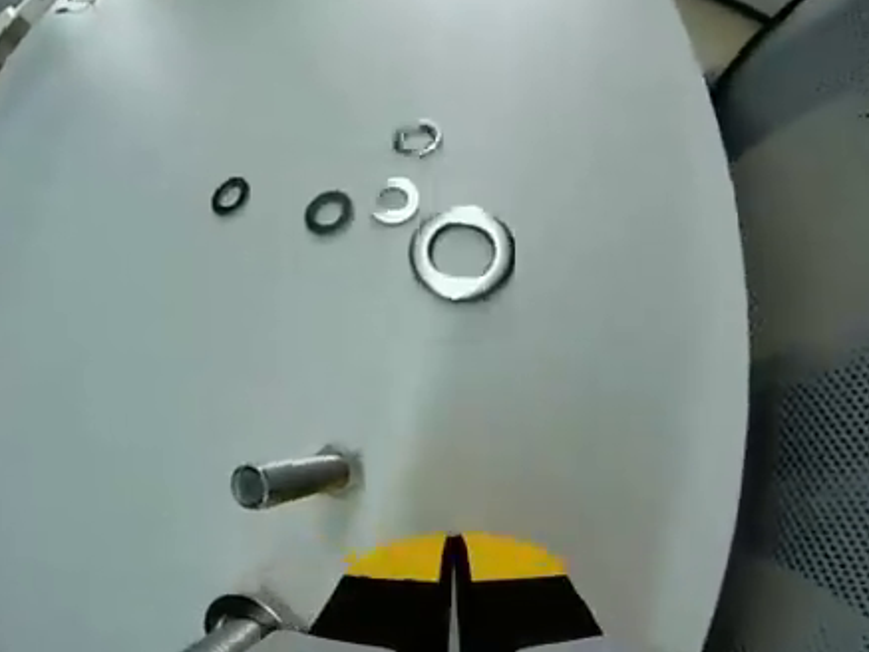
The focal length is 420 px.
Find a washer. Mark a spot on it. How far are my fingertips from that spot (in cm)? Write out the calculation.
Where the fingertips would meet: at (438, 509), depth ~ 12.4 cm
Washer: at (452, 289), depth ~ 14.2 cm
Ahead = object depth - fingertip depth = 14.2 - 12.4 = 1.8 cm
Right of the fingertips ~ 0.4 cm
Down from the fingertips ~ -7.0 cm
Straight-line distance = sqrt(ahead**2 + right**2 + down**2) = sqrt(1.8**2 + 0.4**2 + (-7.0)**2) = 7.2 cm
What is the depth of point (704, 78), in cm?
16.5
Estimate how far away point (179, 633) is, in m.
0.115
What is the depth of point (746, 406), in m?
0.127
